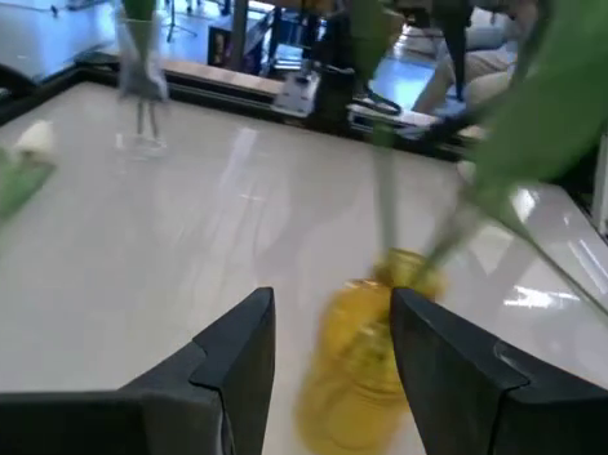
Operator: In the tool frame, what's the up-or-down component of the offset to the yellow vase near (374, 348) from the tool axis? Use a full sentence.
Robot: From the hand camera's perspective, the yellow vase near (374, 348) is offset from the gripper centerline by 6.2 cm down.
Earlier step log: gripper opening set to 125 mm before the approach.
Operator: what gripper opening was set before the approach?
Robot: The gripper opening was set to 125 mm.
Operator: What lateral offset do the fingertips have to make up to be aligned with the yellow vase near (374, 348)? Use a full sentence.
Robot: Lining my fingers up with the yellow vase near (374, 348) takes a sideways move of 2.8 cm right.
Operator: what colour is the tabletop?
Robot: White or off-white
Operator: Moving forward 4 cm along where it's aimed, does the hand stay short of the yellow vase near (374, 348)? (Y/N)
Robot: Y.
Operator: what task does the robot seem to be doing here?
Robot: Arranging flowers in a vase
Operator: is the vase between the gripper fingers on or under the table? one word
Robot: On
